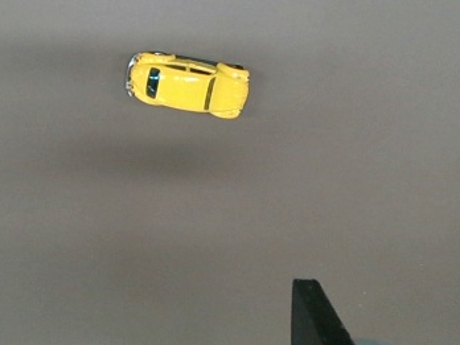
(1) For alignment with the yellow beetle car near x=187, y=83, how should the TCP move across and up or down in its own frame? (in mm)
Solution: The gripper should go 20 millimetres to the right and 49 millimetres up.
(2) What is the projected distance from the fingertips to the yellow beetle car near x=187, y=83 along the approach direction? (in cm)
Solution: Around 27.9 centimetres forward.
